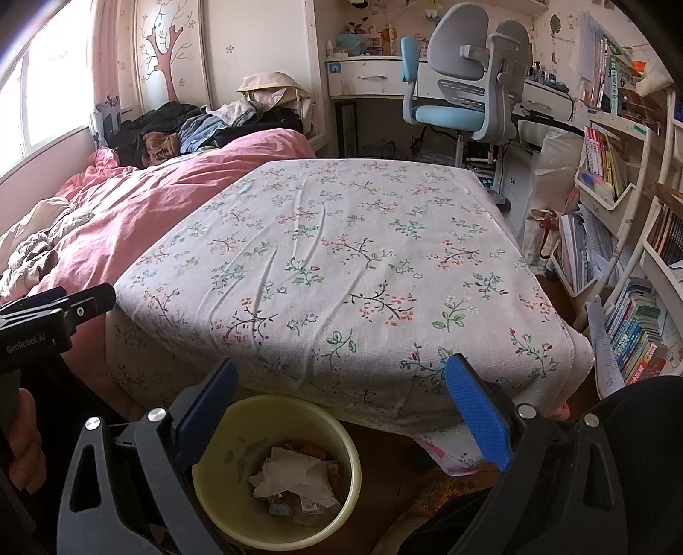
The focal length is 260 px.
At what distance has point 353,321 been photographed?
198 mm

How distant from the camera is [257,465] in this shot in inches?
15.81

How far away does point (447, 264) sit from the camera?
0.247 metres

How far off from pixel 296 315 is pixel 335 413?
19.1cm

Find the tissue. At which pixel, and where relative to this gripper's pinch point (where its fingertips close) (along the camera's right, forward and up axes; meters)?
(295, 474), offset (-0.082, 0.240, -0.291)

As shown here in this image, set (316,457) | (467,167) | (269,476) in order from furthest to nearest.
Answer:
(467,167)
(316,457)
(269,476)

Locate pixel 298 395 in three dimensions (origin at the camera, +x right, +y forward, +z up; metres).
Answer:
(-0.053, 0.300, -0.133)

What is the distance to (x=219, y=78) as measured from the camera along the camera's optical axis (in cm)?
97.2

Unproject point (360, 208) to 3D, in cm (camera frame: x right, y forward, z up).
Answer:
(2.7, 36.2, 11.2)

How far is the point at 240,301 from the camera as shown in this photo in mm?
223

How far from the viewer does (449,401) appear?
0.623 ft

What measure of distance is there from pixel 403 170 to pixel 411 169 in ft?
0.075

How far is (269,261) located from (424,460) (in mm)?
452

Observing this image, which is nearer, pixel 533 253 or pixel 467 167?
pixel 533 253

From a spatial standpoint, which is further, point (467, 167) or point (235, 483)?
point (467, 167)

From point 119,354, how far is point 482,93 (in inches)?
44.39

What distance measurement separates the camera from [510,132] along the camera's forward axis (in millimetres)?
608

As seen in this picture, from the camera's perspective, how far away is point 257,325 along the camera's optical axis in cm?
20.2
